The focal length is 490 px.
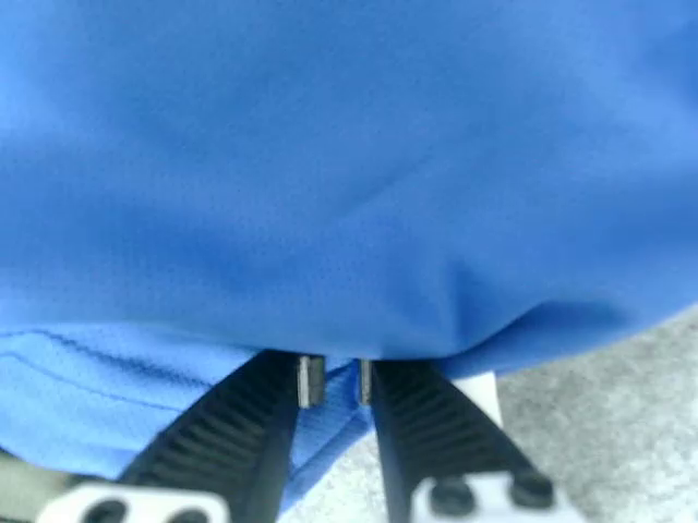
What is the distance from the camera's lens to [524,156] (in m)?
0.102

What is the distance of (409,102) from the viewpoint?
100mm

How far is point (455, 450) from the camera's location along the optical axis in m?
0.088

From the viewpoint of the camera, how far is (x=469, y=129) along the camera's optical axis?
0.101 m

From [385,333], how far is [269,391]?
0.090 ft

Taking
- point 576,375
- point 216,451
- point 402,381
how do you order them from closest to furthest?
point 216,451 < point 402,381 < point 576,375

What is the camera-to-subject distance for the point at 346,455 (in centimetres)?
14.3

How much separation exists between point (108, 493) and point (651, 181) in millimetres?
114

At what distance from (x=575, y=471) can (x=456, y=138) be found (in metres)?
0.109

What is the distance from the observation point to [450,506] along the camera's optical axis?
7.6 cm

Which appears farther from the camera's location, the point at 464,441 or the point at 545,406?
the point at 545,406

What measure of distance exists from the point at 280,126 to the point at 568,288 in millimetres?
71

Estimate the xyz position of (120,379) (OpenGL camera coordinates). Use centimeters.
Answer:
(-5.4, -2.8, -11.8)

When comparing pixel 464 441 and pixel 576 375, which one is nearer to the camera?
pixel 464 441

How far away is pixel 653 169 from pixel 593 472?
3.76 inches

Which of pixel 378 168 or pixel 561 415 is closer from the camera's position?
pixel 378 168

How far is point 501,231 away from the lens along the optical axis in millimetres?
106

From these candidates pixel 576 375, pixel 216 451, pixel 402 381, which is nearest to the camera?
pixel 216 451

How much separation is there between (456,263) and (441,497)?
0.159ft

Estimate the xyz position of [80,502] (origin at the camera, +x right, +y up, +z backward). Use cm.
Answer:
(-3.9, -3.5, -7.1)

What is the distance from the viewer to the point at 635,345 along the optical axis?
0.400 ft

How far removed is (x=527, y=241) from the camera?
4.18 inches

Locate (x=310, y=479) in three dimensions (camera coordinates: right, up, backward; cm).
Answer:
(-0.9, -5.4, -12.2)
